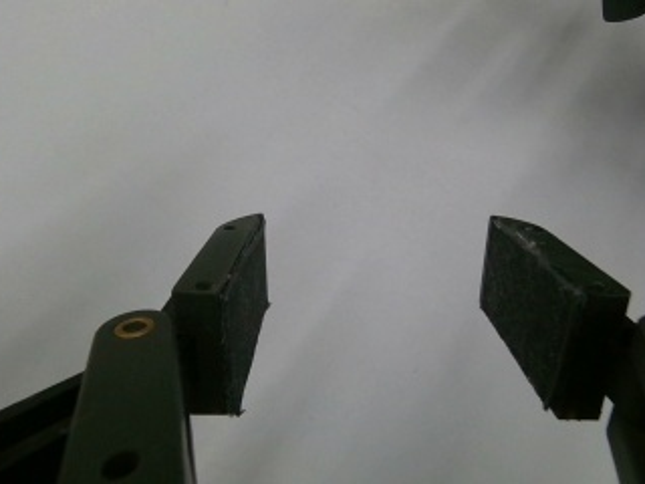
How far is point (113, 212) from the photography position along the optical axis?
0.18 m

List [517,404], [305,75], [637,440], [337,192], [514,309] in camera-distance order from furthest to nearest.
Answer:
[305,75], [337,192], [517,404], [514,309], [637,440]

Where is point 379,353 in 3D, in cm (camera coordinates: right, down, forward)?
(2.4, 4.5, 17.7)

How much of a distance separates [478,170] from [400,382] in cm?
11.8

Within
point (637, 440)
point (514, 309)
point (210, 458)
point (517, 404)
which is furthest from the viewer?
point (517, 404)

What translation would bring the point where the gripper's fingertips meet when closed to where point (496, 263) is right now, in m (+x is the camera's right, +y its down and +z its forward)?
(0.027, 0.003, -0.013)

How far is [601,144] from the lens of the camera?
248mm

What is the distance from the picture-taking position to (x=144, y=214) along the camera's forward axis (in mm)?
187

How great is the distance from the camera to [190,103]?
21.5cm

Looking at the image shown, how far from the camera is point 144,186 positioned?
0.19 metres

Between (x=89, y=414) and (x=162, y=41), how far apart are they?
22.4 centimetres

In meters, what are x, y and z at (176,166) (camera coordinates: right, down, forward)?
(-0.066, -0.034, 0.199)

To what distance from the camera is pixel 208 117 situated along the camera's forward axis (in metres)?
0.21

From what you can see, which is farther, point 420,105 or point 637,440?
point 420,105

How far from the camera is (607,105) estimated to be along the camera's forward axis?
0.860 ft

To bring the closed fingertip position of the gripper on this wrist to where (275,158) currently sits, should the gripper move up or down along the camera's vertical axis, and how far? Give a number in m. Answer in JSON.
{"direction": "up", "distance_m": 0.042}

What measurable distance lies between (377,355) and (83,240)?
0.13 m

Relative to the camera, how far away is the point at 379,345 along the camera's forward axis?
7.04 inches

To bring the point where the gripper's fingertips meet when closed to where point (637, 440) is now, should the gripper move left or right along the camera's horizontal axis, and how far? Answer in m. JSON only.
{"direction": "right", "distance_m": 0.034}

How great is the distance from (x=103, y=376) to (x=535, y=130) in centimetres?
25.2

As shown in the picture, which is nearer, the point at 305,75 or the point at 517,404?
the point at 517,404

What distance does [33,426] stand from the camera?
6.4 cm

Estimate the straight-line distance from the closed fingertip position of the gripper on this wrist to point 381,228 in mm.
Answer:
92

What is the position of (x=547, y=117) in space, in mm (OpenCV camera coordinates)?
(131, -72, 250)

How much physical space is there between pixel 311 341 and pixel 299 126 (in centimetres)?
10.8

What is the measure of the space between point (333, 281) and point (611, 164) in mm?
179

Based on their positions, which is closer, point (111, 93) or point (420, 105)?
point (111, 93)
